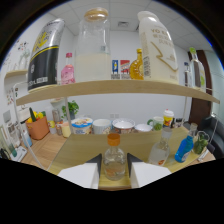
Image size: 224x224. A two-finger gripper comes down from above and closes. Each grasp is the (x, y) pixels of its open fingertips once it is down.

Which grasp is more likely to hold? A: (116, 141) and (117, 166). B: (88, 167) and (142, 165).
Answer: A

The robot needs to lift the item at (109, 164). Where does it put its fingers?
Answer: [[91, 156], [137, 153]]

